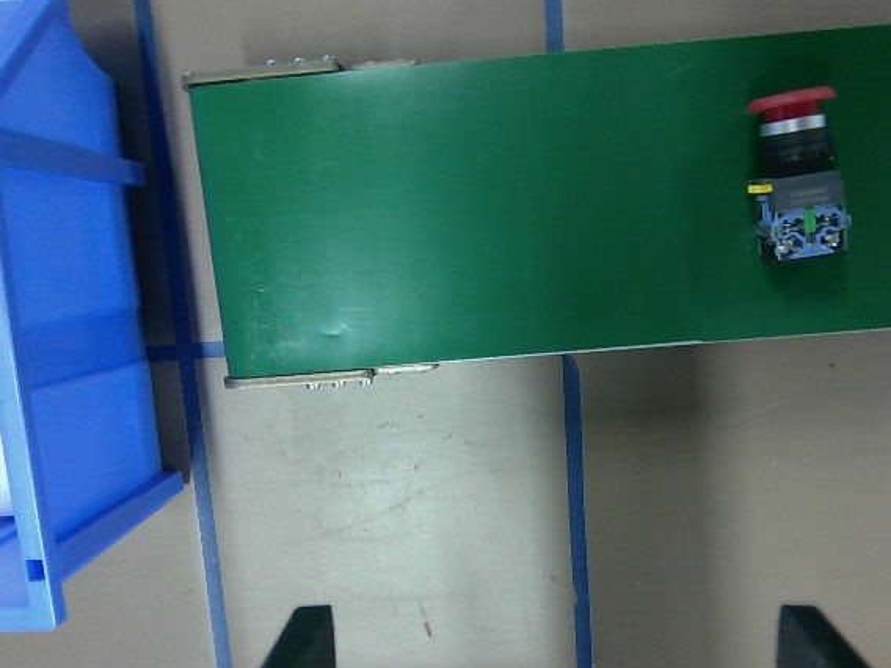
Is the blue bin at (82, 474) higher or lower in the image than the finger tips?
higher
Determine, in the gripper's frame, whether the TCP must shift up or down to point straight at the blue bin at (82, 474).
down
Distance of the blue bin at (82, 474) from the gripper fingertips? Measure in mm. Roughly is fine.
317 mm
